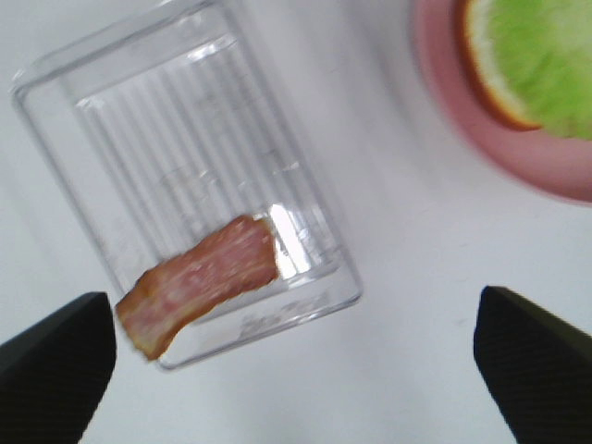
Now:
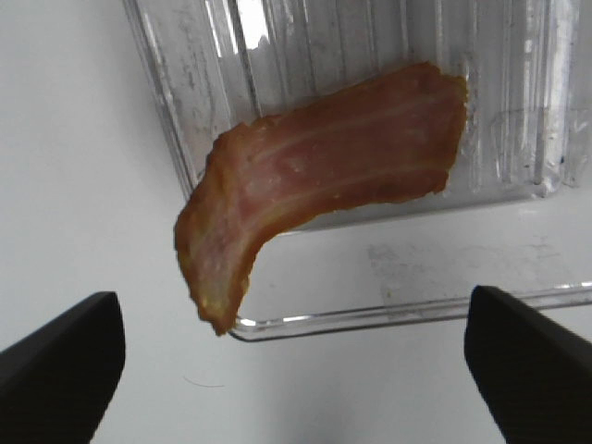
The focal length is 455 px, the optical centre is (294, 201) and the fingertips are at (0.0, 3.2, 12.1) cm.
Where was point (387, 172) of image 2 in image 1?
[243, 274]
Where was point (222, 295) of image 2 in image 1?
[150, 342]
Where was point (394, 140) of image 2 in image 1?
[242, 256]
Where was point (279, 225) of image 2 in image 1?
[192, 315]
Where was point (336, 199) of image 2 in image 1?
[222, 294]
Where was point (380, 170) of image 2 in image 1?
[240, 274]
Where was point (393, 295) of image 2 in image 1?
[246, 333]
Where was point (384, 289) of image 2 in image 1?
[243, 331]
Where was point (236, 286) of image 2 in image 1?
[161, 342]
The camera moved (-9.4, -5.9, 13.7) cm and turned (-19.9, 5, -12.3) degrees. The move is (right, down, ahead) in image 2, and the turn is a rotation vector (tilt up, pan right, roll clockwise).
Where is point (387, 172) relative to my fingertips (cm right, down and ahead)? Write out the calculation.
Same point in image 1: (243, 274)
Lens distortion: small
With the camera's turn undone = (243, 274) rotated by (19.9, -5, 12.3) degrees = (204, 98)
Disparity in x = 204 - 387 = -183 px
Pixels from centre = 204 - 294 = -90 px
Depth = (focal length * move right - pixels from centre * move ahead) / disparity = (455 * (-9.4) - (-90) * 13.7) / (-183) = (-4277 - (-1233)) / (-183) = -3044 / (-183) = 16.6 cm
Right of the camera = (x - centre x) * depth / focal length = (387 - 294) * 16.6 / 455 = 3.4 cm
Down from the camera = (y - centre y) * depth / focal length = (172 - 201) * 16.6 / 455 = -1.1 cm
Offset = (right, down, depth) - fingertips = (3.4, -1.1, 16.6) - (0.0, 3.2, 12.1) = (3.4, -4.3, 4.5) cm
Between the fingers? no
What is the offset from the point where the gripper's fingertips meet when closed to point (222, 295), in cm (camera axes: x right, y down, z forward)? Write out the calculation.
Same point in image 1: (150, 342)
Lens distortion: small
With the camera's turn undone = (150, 342) rotated by (19.9, -5, 12.3) degrees = (100, 145)
Disparity in y = 145 - 295 = -150 px
Pixels from centre = 145 - 201 = -56 px
Depth = (focal length * move down - pixels from centre * move ahead) / disparity = (455 * (-5.9) - (-56) * 13.7) / (-150) = (-2684.5 - (-767.2)) / (-150) = -1917.3 / (-150) = 12.8 cm
Right of the camera = (x - centre x) * depth / focal length = (222 - 294) * 12.8 / 455 = -2.0 cm
Down from the camera = (y - centre y) * depth / focal length = (295 - 201) * 12.8 / 455 = 2.6 cm
Offset = (right, down, depth) - fingertips = (-2.0, 2.6, 12.8) - (0.0, 3.2, 12.1) = (-2.0, -0.6, 0.7) cm
Between the fingers? maybe
